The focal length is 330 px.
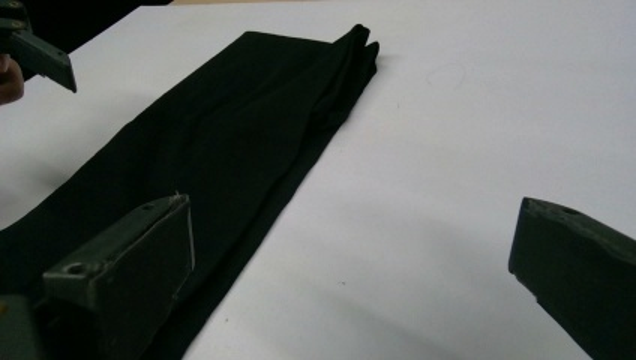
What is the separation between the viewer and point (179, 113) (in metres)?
0.331

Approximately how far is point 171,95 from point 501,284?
0.354m

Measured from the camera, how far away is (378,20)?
35.7 cm

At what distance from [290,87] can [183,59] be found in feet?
0.695

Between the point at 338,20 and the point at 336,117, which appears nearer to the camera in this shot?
the point at 336,117

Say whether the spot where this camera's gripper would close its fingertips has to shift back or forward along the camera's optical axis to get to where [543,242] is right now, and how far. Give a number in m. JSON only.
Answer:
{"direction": "back", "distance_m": 0.031}

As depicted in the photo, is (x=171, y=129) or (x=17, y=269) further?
(x=171, y=129)

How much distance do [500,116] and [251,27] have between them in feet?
1.122

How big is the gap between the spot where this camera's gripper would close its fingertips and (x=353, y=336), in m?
0.083

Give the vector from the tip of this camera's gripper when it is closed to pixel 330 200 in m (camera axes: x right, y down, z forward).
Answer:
(0.000, 0.007, 0.102)

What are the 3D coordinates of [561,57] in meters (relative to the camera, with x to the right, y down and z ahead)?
(0.182, -0.091, 0.241)

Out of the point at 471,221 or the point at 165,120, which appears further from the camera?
the point at 165,120

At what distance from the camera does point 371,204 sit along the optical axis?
204mm

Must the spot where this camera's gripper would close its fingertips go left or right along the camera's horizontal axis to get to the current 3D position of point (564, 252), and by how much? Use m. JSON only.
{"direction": "right", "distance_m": 0.049}

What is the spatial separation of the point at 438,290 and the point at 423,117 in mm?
130

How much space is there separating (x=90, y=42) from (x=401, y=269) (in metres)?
0.699

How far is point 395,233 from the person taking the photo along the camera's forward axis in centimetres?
18.7

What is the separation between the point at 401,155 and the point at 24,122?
0.498m

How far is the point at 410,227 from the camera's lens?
7.34 inches

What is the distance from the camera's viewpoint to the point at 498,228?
17.2 cm

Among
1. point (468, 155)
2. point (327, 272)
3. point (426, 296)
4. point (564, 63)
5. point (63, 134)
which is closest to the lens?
point (426, 296)

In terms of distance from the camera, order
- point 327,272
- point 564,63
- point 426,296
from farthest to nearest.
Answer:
1. point 564,63
2. point 327,272
3. point 426,296

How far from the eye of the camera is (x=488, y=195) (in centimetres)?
18.6

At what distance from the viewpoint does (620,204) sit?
16.3 centimetres

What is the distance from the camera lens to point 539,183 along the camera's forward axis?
0.597 feet

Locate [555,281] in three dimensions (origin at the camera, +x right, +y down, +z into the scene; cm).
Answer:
(5.8, 2.5, 7.8)

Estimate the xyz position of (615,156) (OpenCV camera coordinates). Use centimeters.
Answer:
(16.5, -1.3, 18.0)
